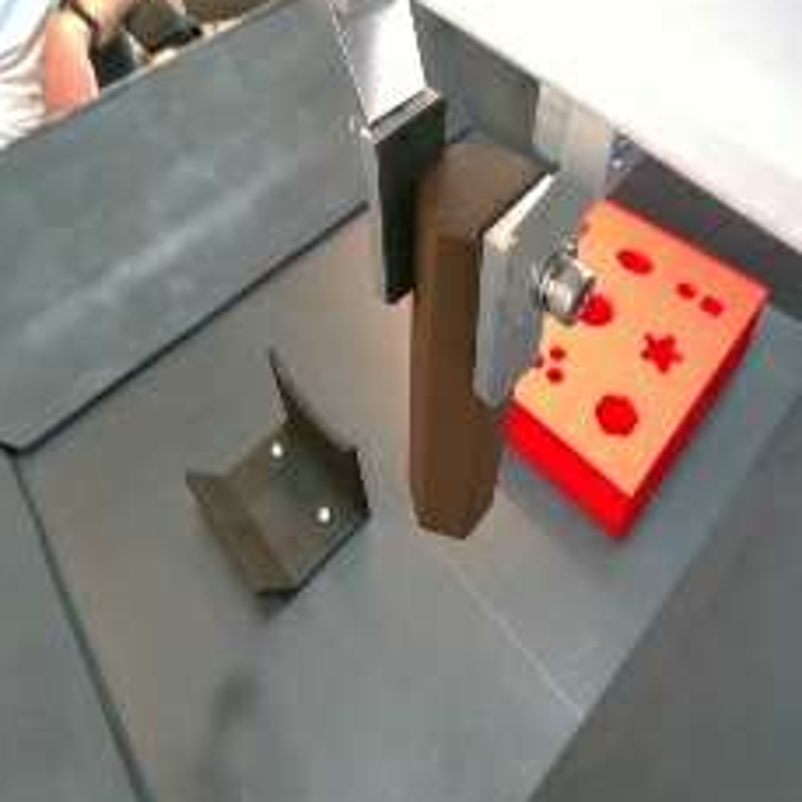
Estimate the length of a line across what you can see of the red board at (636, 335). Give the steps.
Actual size ~ 23.3 cm
Edge pixels: (557, 483), (685, 246)
Apparent size = sqrt((685 - 557)**2 + (483 - 246)**2) = 269 px
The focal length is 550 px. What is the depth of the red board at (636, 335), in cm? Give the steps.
Depth = focal length * actual size / apparent size = 550 * 23.3 / 269 = 47.6 cm
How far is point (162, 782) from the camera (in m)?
0.379
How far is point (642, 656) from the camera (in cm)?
37.6
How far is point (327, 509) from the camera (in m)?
0.467
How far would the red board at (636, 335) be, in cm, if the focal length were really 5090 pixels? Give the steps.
Depth = focal length * actual size / apparent size = 5090 * 23.3 / 269 = 440.9 cm
